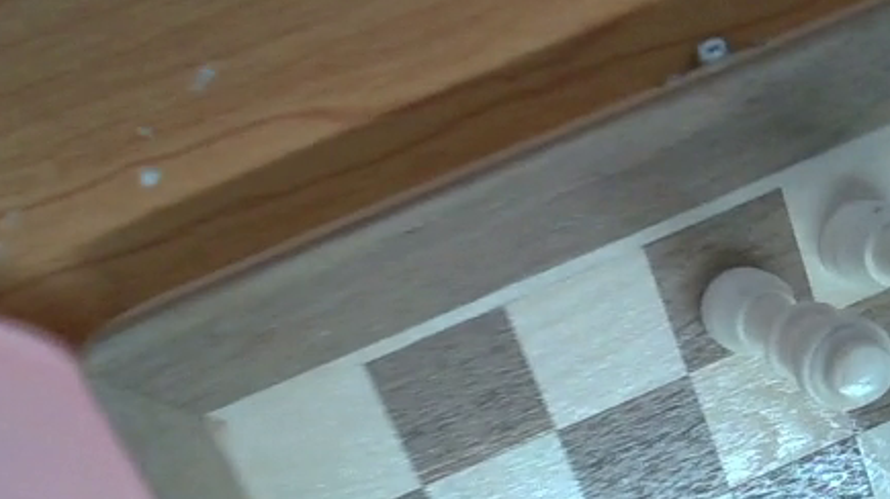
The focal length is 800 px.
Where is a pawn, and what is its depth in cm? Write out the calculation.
Position in the image: (835, 352)
Opposite edges: (780, 373), (815, 303)
Apparent size = √((815 - 780)² + (373 - 303)²) = 78 px
Physical size ≈ 1.3 cm
Distance from the camera = focal length × physical size / apparent size = 800 × 1.3 / 78 = 13.3 cm
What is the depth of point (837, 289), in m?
0.17
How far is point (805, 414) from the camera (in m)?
0.18
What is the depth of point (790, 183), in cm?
16.2
